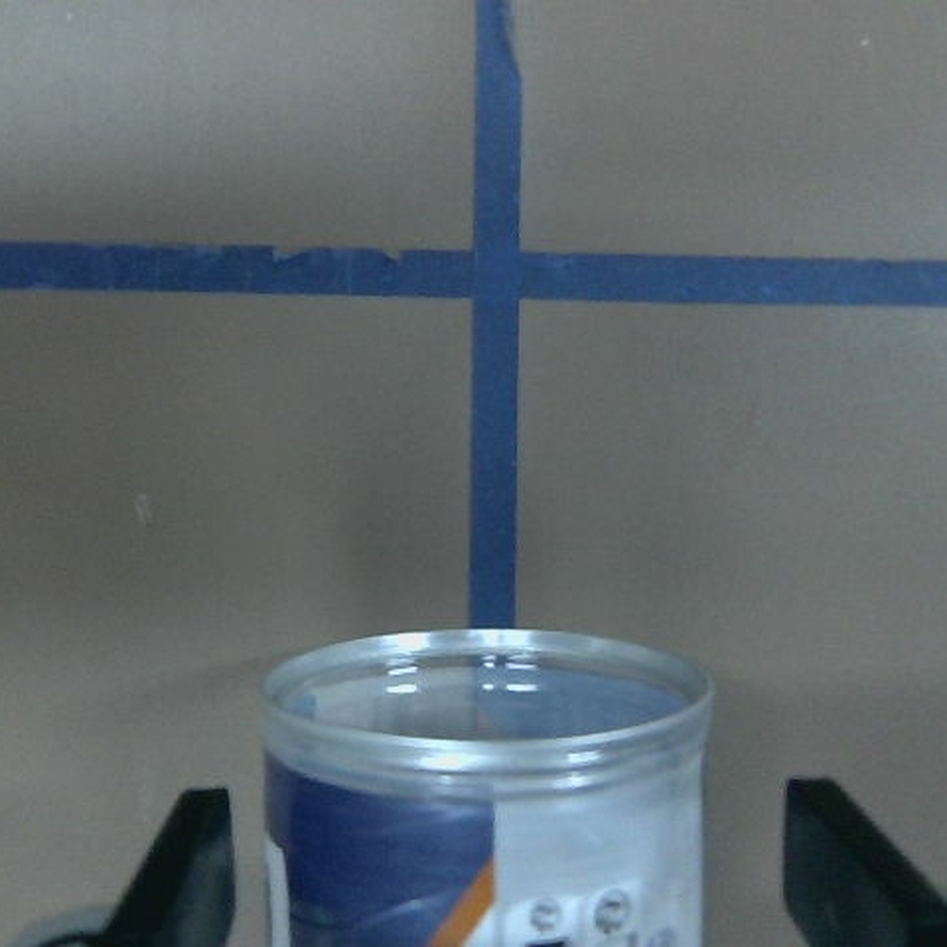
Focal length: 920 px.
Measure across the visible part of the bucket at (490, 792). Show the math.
Real size ≈ 7.1 cm
Edge pixels: (265, 787), (703, 787)
Apparent size = 703 - 265 = 438 px
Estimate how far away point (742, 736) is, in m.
0.20
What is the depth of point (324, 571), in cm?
19.3
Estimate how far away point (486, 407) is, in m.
0.19
